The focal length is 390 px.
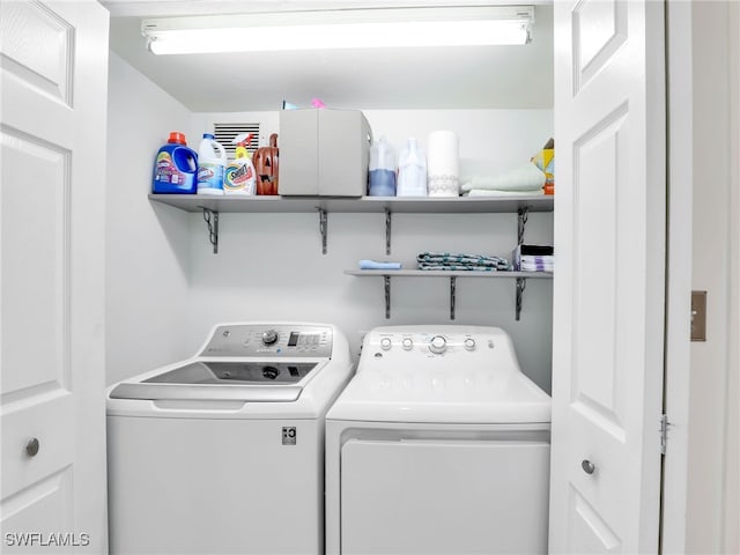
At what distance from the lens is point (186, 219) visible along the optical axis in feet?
7.76

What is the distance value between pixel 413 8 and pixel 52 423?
5.93 ft

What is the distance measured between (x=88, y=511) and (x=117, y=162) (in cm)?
140

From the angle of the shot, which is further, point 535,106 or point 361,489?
point 535,106

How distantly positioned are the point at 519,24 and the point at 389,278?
4.35 ft

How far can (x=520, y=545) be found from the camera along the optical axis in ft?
4.22

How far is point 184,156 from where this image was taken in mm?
2031

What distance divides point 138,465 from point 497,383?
4.50 feet

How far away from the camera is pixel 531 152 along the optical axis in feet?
7.50

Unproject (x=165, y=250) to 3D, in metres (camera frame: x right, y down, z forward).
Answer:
(-1.13, -0.15, 2.15)

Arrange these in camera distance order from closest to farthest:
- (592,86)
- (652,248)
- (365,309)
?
(652,248) < (592,86) < (365,309)

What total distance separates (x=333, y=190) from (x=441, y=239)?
753mm

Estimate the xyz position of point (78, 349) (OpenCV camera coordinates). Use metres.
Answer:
(-0.88, 0.22, 1.17)

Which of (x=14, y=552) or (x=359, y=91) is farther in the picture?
(x=359, y=91)

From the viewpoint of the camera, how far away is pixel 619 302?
877 mm

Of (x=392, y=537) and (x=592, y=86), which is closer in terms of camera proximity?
(x=592, y=86)

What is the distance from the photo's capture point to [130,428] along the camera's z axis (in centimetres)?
135

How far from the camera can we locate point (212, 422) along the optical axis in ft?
4.34

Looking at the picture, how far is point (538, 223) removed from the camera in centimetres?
226

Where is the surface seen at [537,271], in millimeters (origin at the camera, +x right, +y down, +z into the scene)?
(839, -32, 1960)

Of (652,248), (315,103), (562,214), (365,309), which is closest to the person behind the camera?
(652,248)

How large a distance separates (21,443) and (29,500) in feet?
0.55

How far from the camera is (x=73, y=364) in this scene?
1162mm
